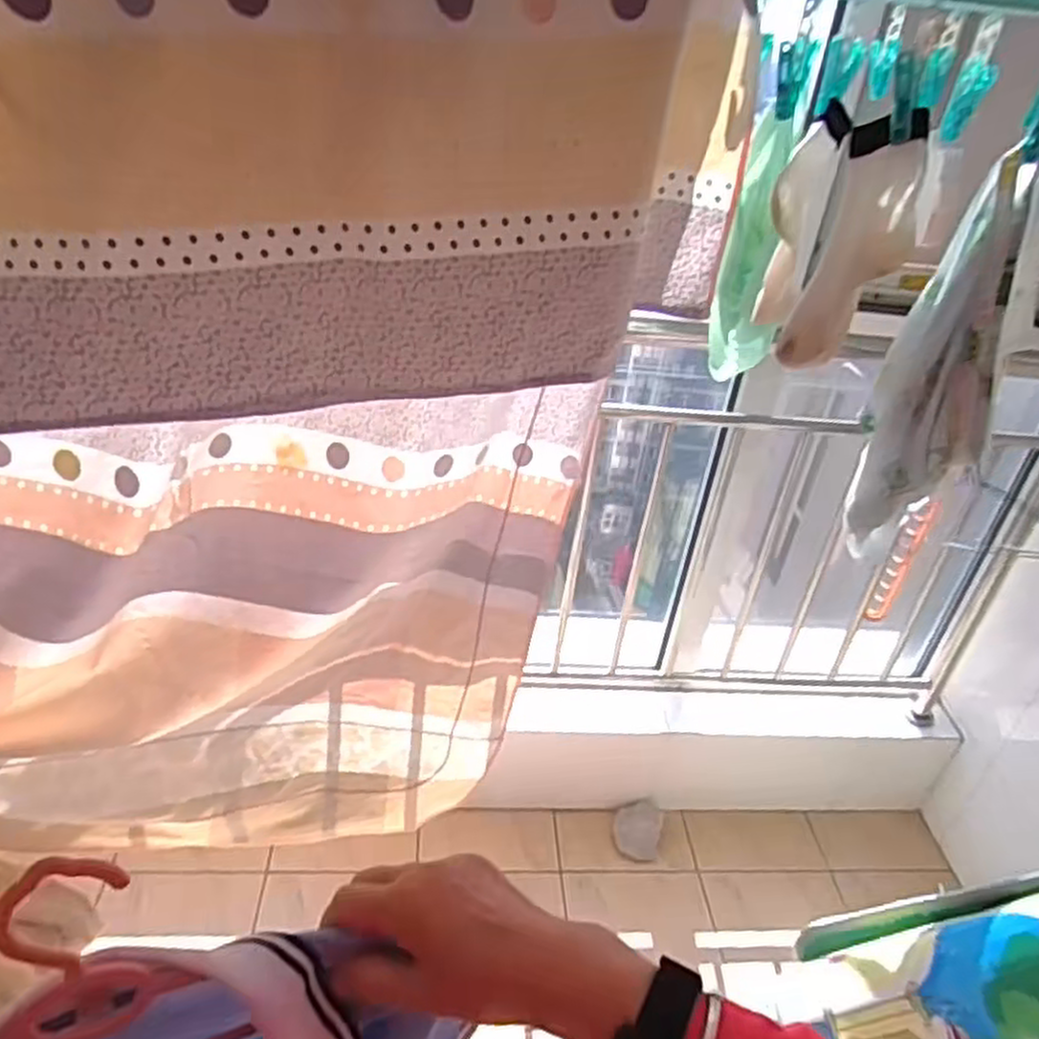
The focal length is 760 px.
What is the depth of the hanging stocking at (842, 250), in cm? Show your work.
Edges: (835, 99), (796, 369)
Physical size ~ 22.7 cm
Size in pixels = sqrt((835 - 796)**2 + (369 - 99)**2) = 273 px
Distance from the camera = focal length * physical size / size in pixels = 760 * 22.7 / 273 = 63.2 cm
